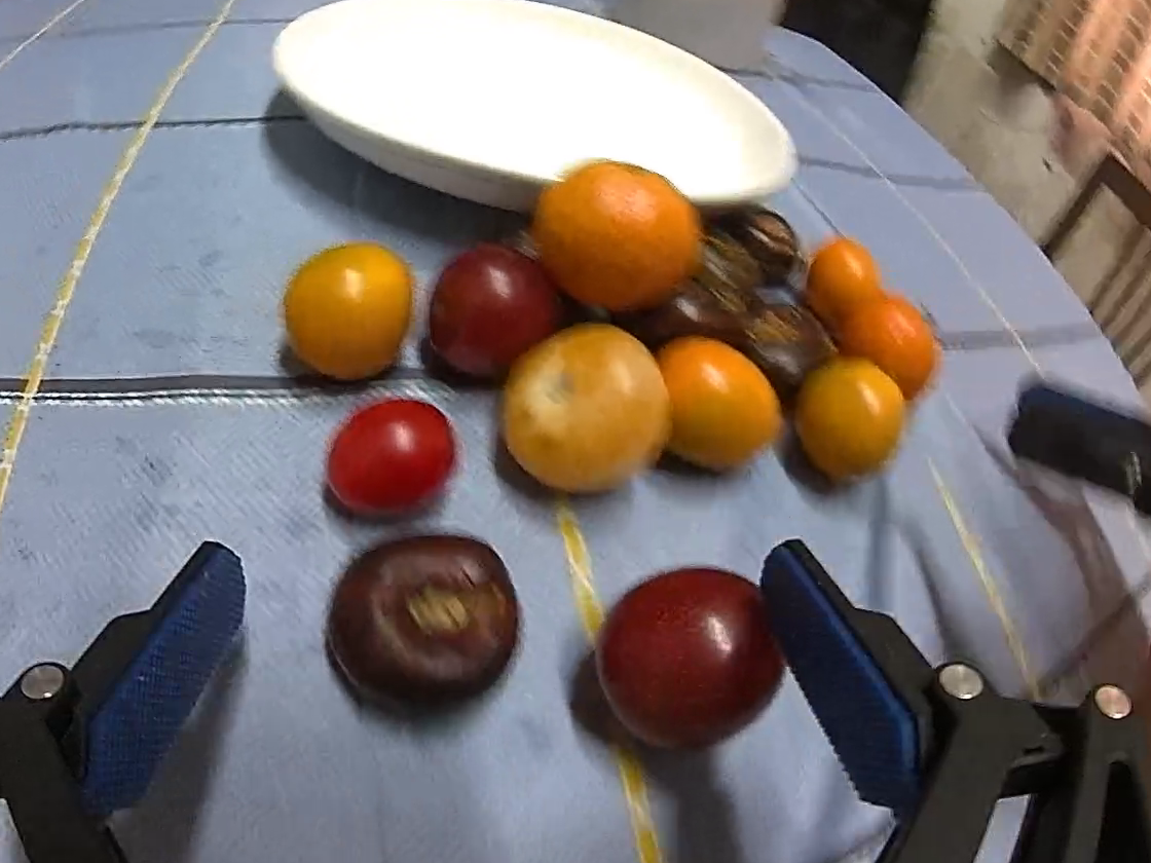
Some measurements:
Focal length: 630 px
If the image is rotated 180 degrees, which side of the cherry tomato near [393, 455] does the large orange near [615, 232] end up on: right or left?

left

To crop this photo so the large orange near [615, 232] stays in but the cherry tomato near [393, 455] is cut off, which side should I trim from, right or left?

left

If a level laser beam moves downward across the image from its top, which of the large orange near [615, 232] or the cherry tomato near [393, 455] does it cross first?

the large orange

